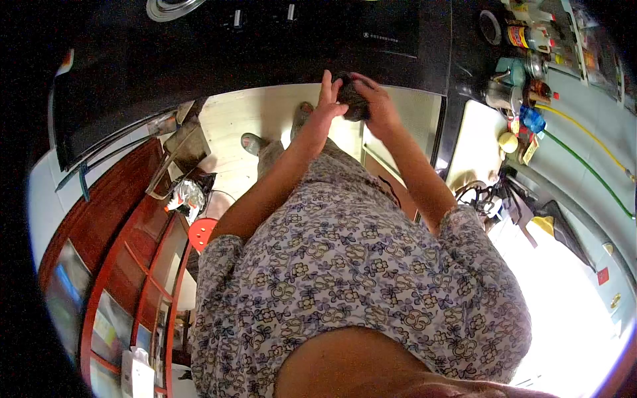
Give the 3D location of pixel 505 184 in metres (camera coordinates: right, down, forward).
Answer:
(0.808, -0.091, 0.756)

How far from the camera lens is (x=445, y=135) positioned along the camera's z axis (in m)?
0.555

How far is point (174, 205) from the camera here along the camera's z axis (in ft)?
2.906

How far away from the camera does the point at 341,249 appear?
208 millimetres

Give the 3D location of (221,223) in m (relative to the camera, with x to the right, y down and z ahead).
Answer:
(-0.177, 0.030, 0.264)

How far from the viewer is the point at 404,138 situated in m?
0.326

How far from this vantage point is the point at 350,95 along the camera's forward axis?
0.334 m

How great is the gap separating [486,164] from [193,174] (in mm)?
1428

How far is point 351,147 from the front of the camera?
1453 millimetres

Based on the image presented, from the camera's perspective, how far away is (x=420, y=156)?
13.18 inches

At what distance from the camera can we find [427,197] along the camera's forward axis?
1.140ft

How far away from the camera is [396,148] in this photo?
0.344 meters

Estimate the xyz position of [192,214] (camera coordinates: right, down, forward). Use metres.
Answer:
(-0.878, 0.065, 0.966)
